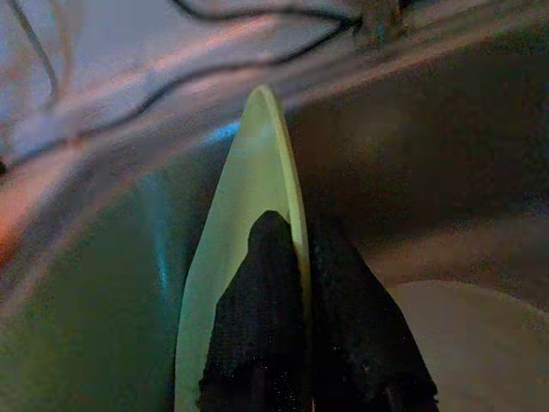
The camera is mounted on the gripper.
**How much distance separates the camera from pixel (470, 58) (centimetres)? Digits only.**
21.9

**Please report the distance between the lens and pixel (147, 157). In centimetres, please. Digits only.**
25.1

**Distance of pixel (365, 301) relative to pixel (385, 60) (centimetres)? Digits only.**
21.5

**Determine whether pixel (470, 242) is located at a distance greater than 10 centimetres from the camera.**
yes

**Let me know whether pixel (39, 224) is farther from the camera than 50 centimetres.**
no

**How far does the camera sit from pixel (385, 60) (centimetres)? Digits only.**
23.4

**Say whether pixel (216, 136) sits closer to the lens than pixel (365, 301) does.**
no

